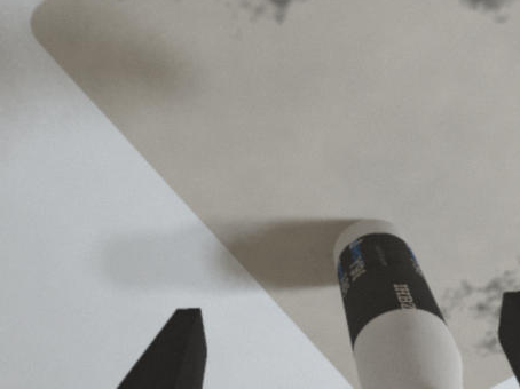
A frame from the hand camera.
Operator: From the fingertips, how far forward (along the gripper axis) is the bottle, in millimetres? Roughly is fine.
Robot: 80 mm
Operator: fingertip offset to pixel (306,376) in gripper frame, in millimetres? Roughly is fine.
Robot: left by 2 mm, down by 181 mm, forward by 158 mm
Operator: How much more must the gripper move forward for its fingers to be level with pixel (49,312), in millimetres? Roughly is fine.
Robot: 154 mm
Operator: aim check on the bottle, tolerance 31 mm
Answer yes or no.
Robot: no
